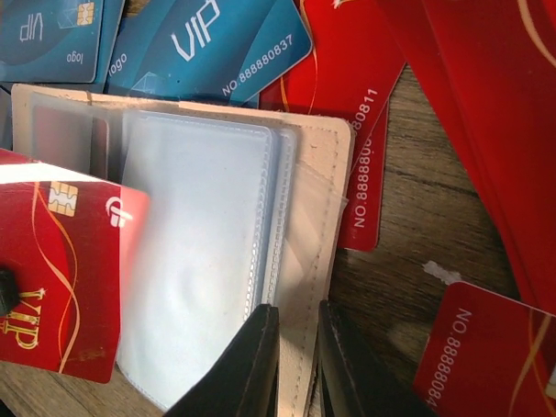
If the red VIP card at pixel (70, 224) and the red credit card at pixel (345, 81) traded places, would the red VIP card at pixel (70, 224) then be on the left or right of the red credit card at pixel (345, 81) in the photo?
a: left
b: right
b
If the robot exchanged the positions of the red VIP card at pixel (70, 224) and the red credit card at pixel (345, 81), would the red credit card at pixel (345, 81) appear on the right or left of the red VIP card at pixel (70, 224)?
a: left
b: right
a
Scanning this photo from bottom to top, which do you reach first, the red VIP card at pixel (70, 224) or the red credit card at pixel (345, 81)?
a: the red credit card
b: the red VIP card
b
